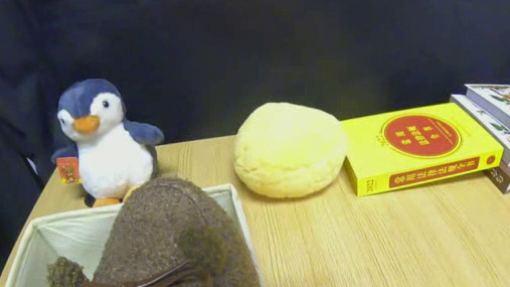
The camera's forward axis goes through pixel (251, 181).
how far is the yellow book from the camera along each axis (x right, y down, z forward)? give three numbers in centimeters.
[26.4, -5.9, 47.3]
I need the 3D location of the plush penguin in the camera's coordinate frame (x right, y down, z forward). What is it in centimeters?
[-21.2, -6.3, 44.2]
